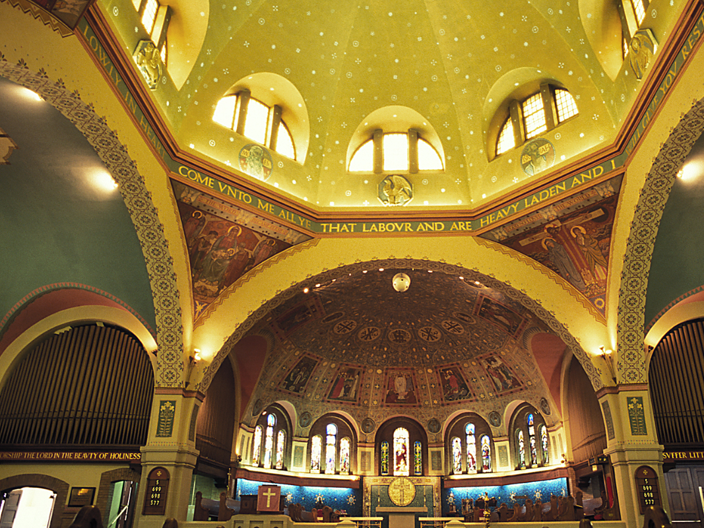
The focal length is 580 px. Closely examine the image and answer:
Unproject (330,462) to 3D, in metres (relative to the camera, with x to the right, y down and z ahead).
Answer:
(-0.82, 7.73, 23.09)

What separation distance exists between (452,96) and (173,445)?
10.9 m

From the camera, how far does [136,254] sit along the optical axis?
13402 mm

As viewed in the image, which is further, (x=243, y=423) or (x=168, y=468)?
(x=243, y=423)

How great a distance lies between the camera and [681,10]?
9.06 metres

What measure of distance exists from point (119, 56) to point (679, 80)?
32.3 ft

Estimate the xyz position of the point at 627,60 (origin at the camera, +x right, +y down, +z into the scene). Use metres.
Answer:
(5.63, -4.16, 11.39)

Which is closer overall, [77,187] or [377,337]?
[77,187]

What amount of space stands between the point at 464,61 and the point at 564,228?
4.95 meters

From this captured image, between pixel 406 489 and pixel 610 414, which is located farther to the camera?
pixel 406 489

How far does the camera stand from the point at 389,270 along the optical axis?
17.1 metres

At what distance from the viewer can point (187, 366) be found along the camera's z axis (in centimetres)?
1424

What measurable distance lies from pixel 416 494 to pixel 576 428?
753 centimetres

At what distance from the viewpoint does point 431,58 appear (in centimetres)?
1473

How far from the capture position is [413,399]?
23.4m

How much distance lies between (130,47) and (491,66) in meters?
8.35

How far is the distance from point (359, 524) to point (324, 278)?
37.3 feet

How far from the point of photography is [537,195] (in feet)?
44.1

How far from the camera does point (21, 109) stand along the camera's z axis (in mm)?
10183

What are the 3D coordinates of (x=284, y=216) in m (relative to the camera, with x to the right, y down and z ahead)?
(-1.67, -1.21, 14.56)

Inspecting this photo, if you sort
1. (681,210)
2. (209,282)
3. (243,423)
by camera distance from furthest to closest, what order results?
(243,423) > (209,282) > (681,210)

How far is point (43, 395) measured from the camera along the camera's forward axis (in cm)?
1605

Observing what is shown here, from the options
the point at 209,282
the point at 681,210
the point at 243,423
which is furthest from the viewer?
the point at 243,423
